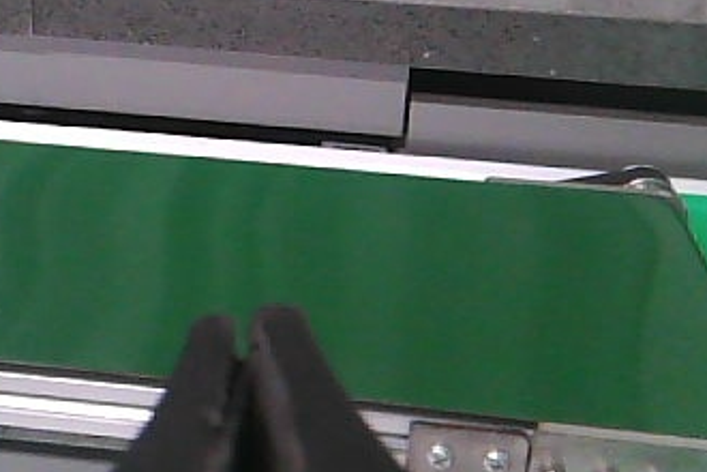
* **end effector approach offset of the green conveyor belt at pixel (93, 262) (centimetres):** 23
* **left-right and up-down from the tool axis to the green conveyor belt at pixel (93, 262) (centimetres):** left by 6 / down by 11
